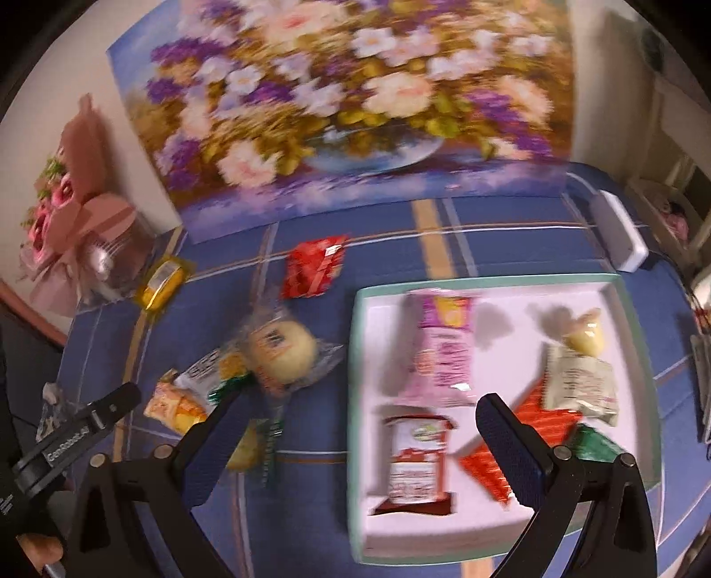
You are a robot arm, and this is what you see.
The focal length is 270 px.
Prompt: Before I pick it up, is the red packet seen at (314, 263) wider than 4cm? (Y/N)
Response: Y

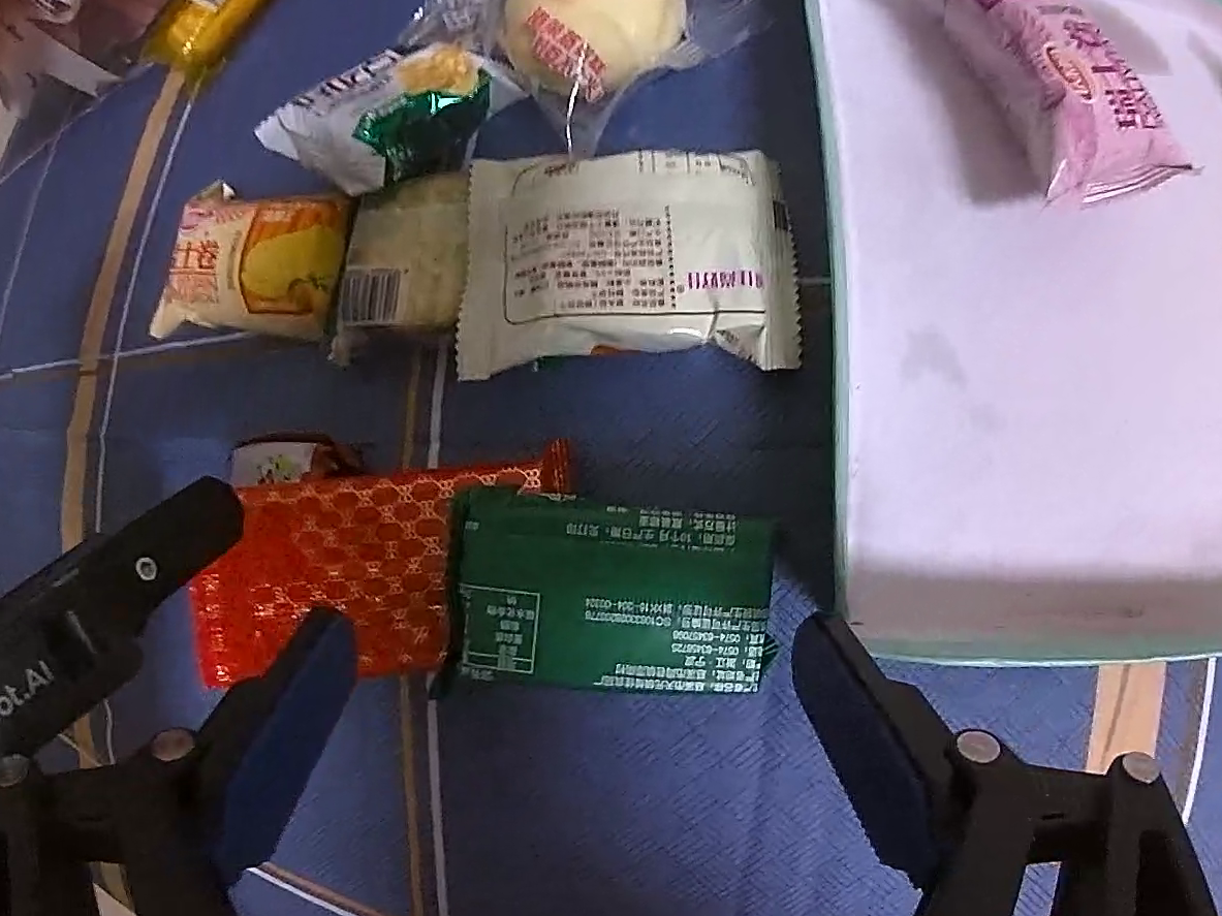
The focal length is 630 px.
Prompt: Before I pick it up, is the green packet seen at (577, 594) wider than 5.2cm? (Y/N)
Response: N

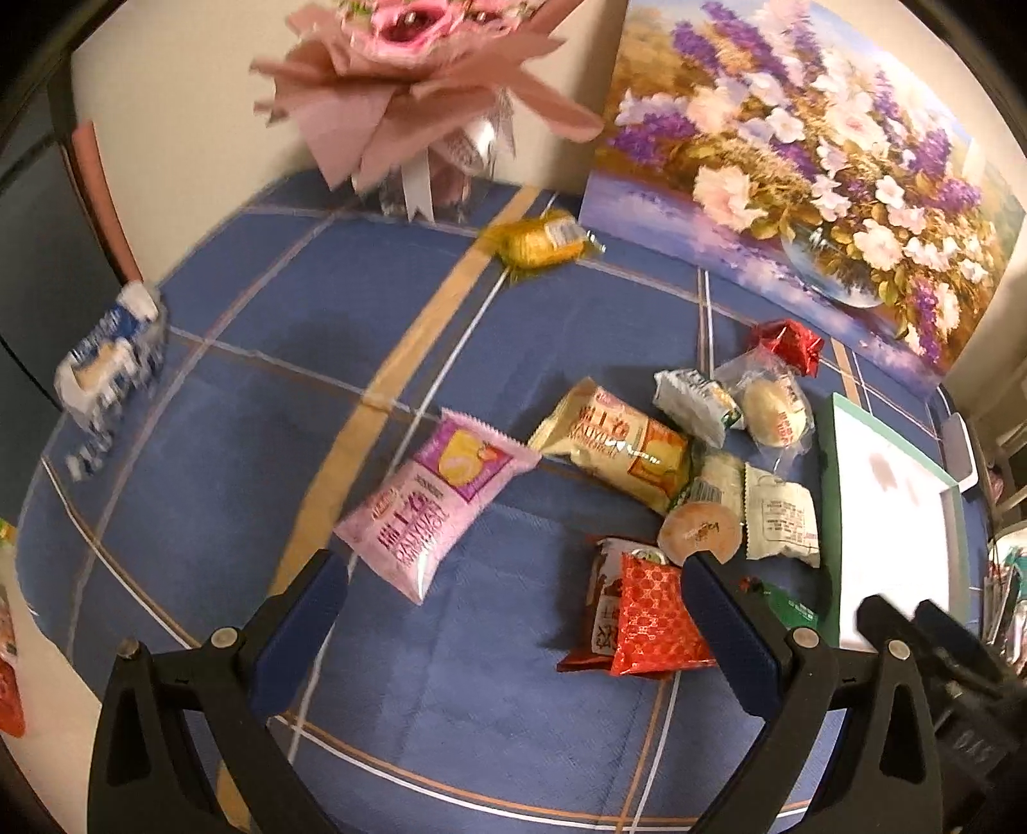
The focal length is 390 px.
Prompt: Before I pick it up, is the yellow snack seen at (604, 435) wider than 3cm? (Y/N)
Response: Y

